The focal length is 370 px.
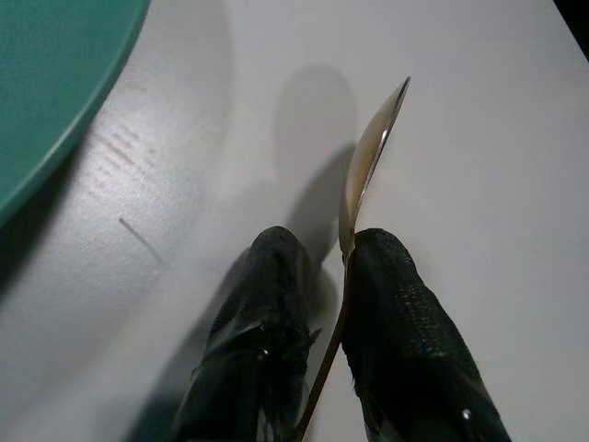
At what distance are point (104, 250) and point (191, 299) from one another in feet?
0.074

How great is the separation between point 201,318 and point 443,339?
5.6 cm

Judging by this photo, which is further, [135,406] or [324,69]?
[324,69]

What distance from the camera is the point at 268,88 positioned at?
11.4 centimetres

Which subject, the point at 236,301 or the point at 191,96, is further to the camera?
the point at 191,96

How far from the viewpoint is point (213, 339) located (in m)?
0.068

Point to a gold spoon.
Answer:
[367, 166]

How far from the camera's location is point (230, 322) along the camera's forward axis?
6.7 centimetres

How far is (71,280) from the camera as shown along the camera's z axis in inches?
3.06

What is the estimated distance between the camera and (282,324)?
0.065m

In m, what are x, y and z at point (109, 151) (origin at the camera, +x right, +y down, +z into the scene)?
(-0.043, -0.015, 0.086)

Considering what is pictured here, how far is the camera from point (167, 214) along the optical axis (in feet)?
0.296

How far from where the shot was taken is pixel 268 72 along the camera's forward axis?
0.115 metres

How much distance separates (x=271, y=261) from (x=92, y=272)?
39 millimetres

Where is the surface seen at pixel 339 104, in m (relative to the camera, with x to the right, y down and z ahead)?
(0.015, -0.039, 0.129)

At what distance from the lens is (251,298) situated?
7.0 centimetres

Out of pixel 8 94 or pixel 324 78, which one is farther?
pixel 324 78

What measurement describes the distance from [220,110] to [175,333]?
0.060 m
